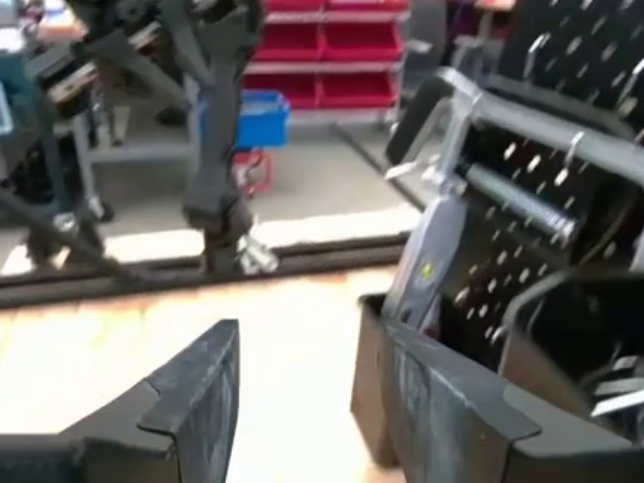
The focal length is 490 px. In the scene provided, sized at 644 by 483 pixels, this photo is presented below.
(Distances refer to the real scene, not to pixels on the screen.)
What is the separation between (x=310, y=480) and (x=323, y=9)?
140.52 inches

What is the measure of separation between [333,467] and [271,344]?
19.2 cm

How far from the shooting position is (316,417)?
53.6 centimetres

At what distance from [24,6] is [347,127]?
2689 millimetres

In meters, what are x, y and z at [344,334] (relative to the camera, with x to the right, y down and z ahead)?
(0.029, 0.126, 0.664)

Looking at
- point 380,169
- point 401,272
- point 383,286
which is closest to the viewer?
point 401,272

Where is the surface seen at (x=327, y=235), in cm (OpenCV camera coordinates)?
(0.8, -1.0, 88.9)

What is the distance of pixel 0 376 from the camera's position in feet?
1.80

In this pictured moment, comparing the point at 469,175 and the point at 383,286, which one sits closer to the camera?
the point at 469,175

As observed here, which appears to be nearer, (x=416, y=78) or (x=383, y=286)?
(x=383, y=286)

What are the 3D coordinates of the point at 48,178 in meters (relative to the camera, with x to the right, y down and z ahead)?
(-1.482, -0.343, 2.470)

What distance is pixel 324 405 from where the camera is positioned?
55.2 cm

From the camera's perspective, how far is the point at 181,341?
0.63 meters

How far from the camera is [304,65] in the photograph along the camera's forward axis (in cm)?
356.5

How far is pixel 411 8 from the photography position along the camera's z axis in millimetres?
3803

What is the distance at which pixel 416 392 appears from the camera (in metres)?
0.09

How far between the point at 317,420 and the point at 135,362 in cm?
24.2

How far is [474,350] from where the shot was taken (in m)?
0.40

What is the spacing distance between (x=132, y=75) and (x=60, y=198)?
2.39m

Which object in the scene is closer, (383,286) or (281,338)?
(281,338)

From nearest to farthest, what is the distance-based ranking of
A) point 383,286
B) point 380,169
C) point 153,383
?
point 153,383
point 383,286
point 380,169

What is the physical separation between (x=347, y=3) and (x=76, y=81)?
3575 millimetres

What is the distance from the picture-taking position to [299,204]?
9.721 ft
